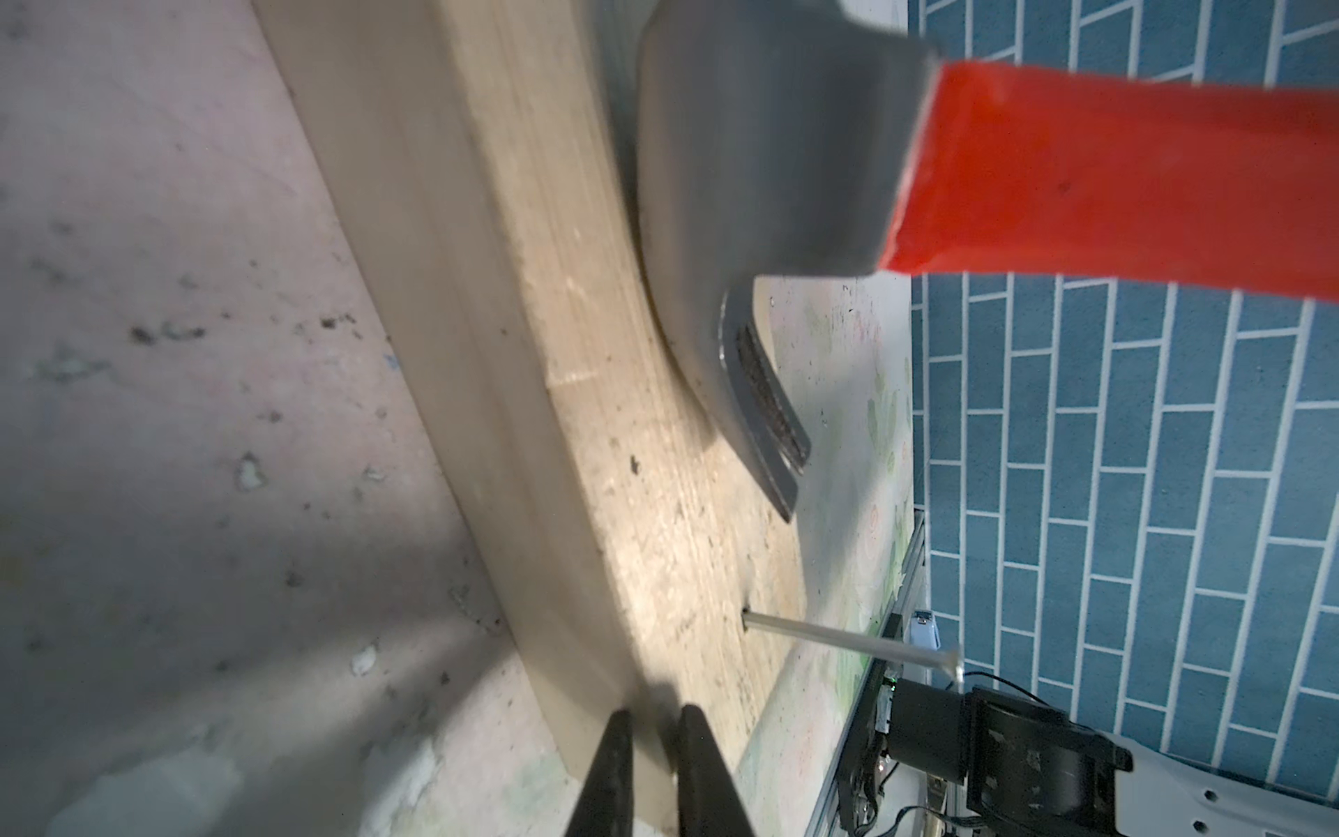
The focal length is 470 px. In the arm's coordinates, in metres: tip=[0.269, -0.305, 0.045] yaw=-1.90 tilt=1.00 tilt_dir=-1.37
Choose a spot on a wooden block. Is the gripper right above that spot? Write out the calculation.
Wooden block: at (467, 106)
Where the gripper would land: (589, 685)
Error right in the image ≈ -0.042 m
Error up in the image ≈ 0.090 m
Image right, in the arm's axes = (cos(yaw), sin(yaw)) = (cos(-1.90), sin(-1.90)) = (-0.323, -0.946)
Image up, in the arm's axes = (-sin(yaw), cos(yaw)) = (0.946, -0.323)
Move = error right * image right + error up * image up = -0.042 * (-0.323, -0.946) + 0.090 * (0.946, -0.323) = (0.099, 0.011) m
Target = tip + move = (0.269, -0.305) + (0.099, 0.011) = (0.368, -0.294) m
Distance to move = sqrt(0.099^2 + 0.011^2) = 0.100 m
Lined up (within 0.02 m)? 0.100 >= 0.02, so no
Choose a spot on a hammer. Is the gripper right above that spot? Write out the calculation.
Hammer: at (834, 155)
Where the gripper would land: (589, 685)
Error right in the image ≈ -0.005 m, after correcting for the viewing angle (in raw pixels, the point is right of the landing spot)
Error up in the image ≈ 0.090 m
Image right, in the arm's axes = (cos(yaw), sin(yaw)) = (cos(-1.90), sin(-1.90)) = (-0.323, -0.946)
Image up, in the arm's axes = (-sin(yaw), cos(yaw)) = (0.946, -0.323)
Move = error right * image right + error up * image up = -0.005 * (-0.323, -0.946) + 0.090 * (0.946, -0.323) = (0.087, -0.024) m
Target = tip + move = (0.269, -0.305) + (0.087, -0.024) = (0.356, -0.329) m
Distance to move = sqrt(0.087^2 + (-0.024)^2) = 0.090 m
Lined up (within 0.02 m)? 0.090 >= 0.02, so no
